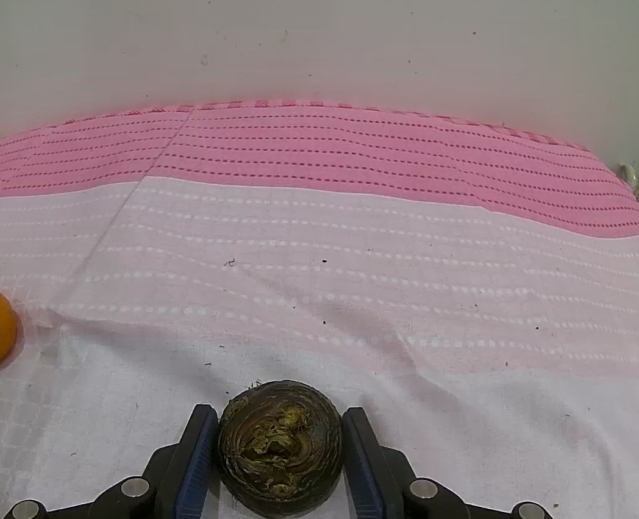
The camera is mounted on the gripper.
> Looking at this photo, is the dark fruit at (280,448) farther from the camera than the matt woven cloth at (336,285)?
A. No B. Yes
A
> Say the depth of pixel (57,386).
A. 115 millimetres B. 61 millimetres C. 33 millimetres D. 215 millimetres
A
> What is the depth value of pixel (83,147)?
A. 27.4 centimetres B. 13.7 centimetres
A
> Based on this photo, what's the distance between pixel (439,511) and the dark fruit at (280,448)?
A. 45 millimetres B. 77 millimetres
A
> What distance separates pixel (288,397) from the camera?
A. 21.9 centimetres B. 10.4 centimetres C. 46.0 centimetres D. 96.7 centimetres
B
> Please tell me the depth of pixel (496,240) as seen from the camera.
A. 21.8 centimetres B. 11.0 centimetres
A
